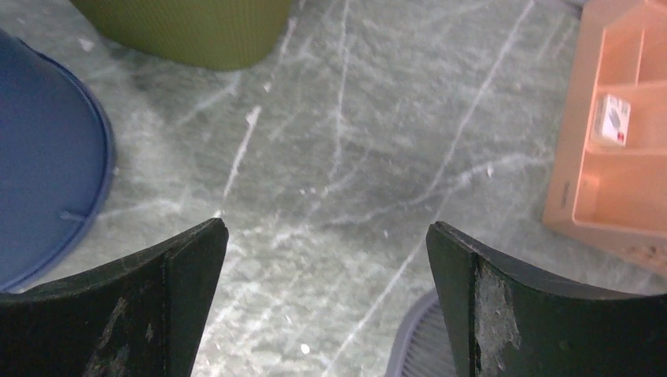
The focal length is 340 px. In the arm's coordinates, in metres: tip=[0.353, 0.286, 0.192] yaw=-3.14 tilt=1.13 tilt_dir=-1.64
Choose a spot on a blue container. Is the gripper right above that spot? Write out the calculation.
Blue container: at (57, 137)
Where the gripper would land: (306, 254)
Gap right in the image: about -0.193 m
Gap up in the image: about 0.079 m
Image right, in the arm's axes = (cos(yaw), sin(yaw)) = (cos(-3.14), sin(-3.14)) = (-1.000, -0.002)
Image up, in the arm's axes = (-sin(yaw), cos(yaw)) = (0.002, -1.000)
Move = gap right * image right + gap up * image up = -0.193 * (-1.000, -0.002) + 0.079 * (0.002, -1.000) = (0.193, -0.079) m
New position = tip + move = (0.353, 0.286) + (0.193, -0.079) = (0.546, 0.207) m
Distance to move = sqrt(0.193^2 + (-0.079)^2) = 0.209 m
Lined up (within 0.02 m)? 0.209 >= 0.02, so no
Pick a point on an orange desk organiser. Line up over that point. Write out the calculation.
Orange desk organiser: at (605, 208)
Where the gripper would land: (306, 254)
Gap right in the image: about 0.329 m
Gap up in the image: about 0.051 m
Image right, in the arm's axes = (cos(yaw), sin(yaw)) = (cos(-3.14), sin(-3.14)) = (-1.000, -0.002)
Image up, in the arm's axes = (-sin(yaw), cos(yaw)) = (0.002, -1.000)
Move = gap right * image right + gap up * image up = 0.329 * (-1.000, -0.002) + 0.051 * (0.002, -1.000) = (-0.329, -0.052) m
New position = tip + move = (0.353, 0.286) + (-0.329, -0.052) = (0.024, 0.234) m
Distance to move = sqrt((-0.329)^2 + (-0.052)^2) = 0.333 m
Lined up to begin with (within 0.02 m)? 0.333 >= 0.02, so no
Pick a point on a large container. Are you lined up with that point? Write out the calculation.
Large container: at (216, 34)
Where the gripper would land: (306, 254)
Gap right in the image: about -0.086 m
Gap up in the image: about 0.180 m
Image right, in the arm's axes = (cos(yaw), sin(yaw)) = (cos(-3.14), sin(-3.14)) = (-1.000, -0.002)
Image up, in the arm's axes = (-sin(yaw), cos(yaw)) = (0.002, -1.000)
Move = gap right * image right + gap up * image up = -0.086 * (-1.000, -0.002) + 0.180 * (0.002, -1.000) = (0.086, -0.180) m
New position = tip + move = (0.353, 0.286) + (0.086, -0.180) = (0.439, 0.106) m
Distance to move = sqrt(0.086^2 + (-0.180)^2) = 0.199 m
Lined up (within 0.02 m)? 0.199 >= 0.02, so no
